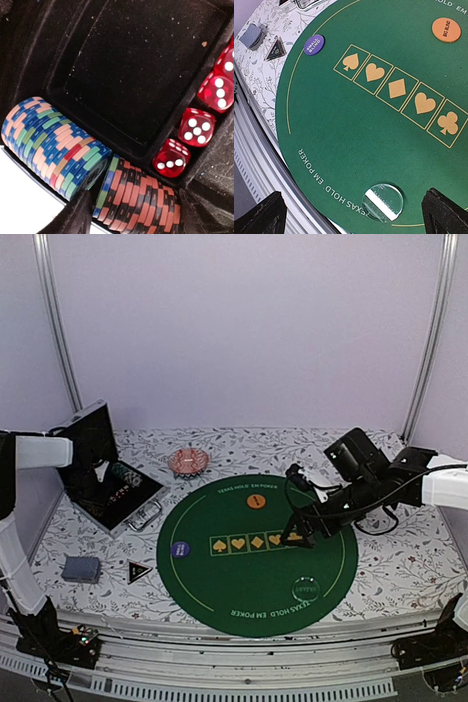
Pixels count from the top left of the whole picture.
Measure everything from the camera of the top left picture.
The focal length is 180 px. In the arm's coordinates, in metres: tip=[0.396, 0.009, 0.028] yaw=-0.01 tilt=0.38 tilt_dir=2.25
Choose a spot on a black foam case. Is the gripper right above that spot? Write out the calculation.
Black foam case: at (124, 71)
Where the gripper would land: (133, 198)
Error right in the image ≈ -0.010 m
Error up in the image ≈ 0.069 m
Image right, in the arm's axes = (cos(yaw), sin(yaw)) = (cos(-0.01), sin(-0.01)) = (1.000, -0.010)
Image up, in the arm's axes = (-sin(yaw), cos(yaw)) = (0.010, 1.000)
Move = error right * image right + error up * image up = -0.010 * (1.000, -0.010) + 0.069 * (0.010, 1.000) = (-0.009, 0.069) m
Goal = tip + move = (0.396, 0.009) + (-0.009, 0.069) = (0.387, 0.078) m
Length of the move = sqrt((-0.009)^2 + 0.069^2) = 0.070 m
Lined up (within 0.02 m)? 0.070 >= 0.02, so no
